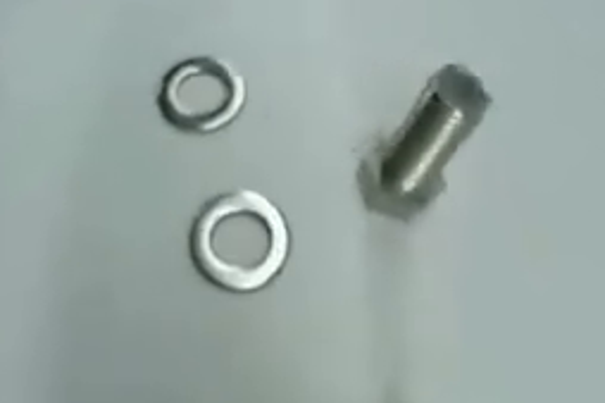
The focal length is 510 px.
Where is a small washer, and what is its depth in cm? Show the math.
Position in the image: (244, 277)
Edge pixels: (239, 191), (239, 289)
Span in pixels = 289 − 191 = 98 px
Physical span ≈ 3.6 cm
Distance = focal length × physical span ÷ span in pixels = 510 × 3.6 ÷ 98 = 18.7 cm
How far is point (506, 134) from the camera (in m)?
0.206
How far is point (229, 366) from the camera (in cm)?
16.7
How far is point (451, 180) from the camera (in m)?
0.196
